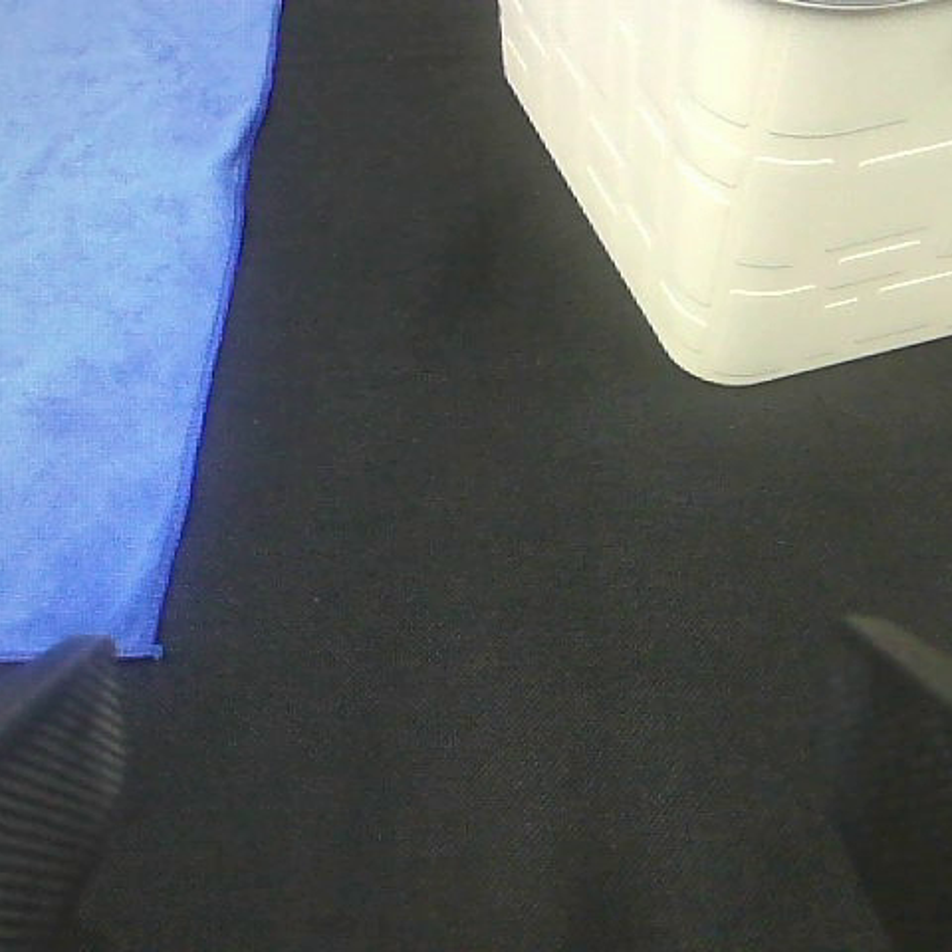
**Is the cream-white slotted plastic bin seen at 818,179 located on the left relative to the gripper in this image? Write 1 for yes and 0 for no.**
0

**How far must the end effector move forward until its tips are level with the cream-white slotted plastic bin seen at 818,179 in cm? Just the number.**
24.7

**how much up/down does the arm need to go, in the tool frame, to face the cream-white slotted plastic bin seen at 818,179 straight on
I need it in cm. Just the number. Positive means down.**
-3.4

